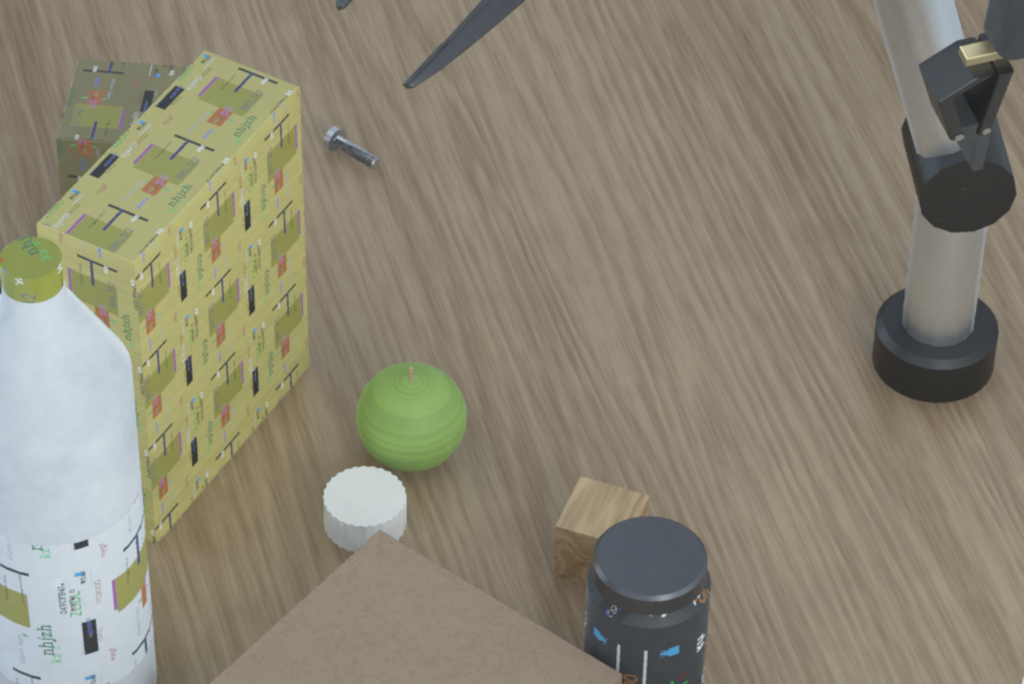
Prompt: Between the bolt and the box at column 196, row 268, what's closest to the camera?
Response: The box

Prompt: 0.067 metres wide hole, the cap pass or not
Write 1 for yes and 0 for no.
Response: 1

